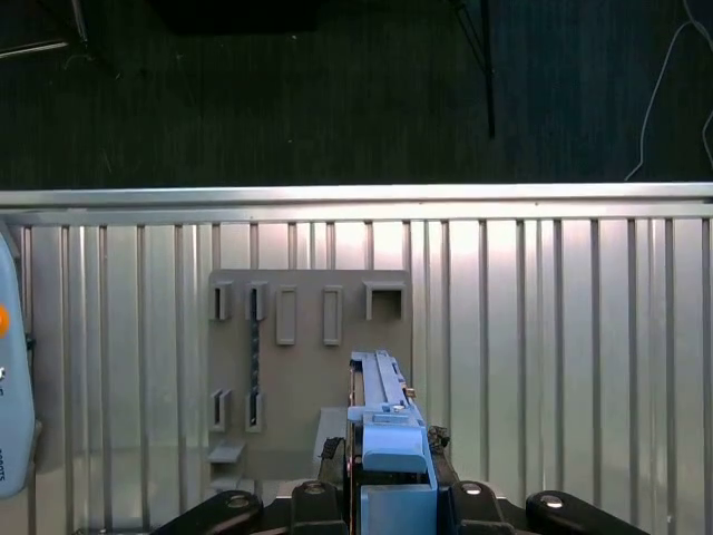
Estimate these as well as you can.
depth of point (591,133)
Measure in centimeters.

128 centimeters

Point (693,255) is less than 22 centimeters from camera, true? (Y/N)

N

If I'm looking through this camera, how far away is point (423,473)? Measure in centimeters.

12 centimeters

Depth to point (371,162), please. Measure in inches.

50 inches

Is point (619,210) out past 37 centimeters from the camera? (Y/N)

Y

